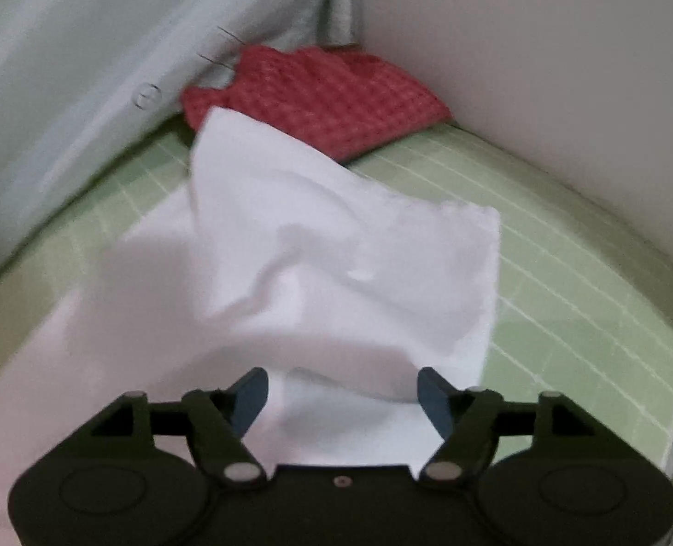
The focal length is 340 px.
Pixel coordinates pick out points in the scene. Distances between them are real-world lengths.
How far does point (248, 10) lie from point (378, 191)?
10.17 inches

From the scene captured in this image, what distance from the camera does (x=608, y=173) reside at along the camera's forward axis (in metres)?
0.261

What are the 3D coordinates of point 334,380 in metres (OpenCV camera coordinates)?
(-0.002, 0.062, 0.192)

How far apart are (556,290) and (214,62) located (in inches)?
16.12

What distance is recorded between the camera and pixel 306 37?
37.4 cm

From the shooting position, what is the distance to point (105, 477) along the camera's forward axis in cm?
4.4

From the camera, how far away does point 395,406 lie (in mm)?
181

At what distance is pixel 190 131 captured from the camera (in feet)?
1.338

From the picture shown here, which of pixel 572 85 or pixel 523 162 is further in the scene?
pixel 523 162

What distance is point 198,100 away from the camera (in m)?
0.318

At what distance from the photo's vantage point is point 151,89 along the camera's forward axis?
29.2 centimetres

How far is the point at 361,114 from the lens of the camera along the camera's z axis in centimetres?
30.8

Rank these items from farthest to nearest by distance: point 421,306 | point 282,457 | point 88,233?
point 88,233 → point 421,306 → point 282,457

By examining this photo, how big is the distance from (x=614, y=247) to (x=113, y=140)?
548 mm

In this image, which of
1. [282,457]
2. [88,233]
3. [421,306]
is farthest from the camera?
[88,233]

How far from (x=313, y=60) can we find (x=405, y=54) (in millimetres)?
118

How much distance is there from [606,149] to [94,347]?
489 mm

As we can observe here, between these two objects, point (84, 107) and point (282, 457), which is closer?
point (282, 457)

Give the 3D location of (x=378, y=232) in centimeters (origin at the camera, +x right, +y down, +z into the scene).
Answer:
(3.3, -3.2, 26.9)

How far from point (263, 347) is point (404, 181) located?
0.204 meters

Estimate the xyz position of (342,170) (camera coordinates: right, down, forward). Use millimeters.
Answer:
(5, -92, 298)

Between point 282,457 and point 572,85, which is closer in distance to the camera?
point 282,457

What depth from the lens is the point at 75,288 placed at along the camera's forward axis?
24.0cm
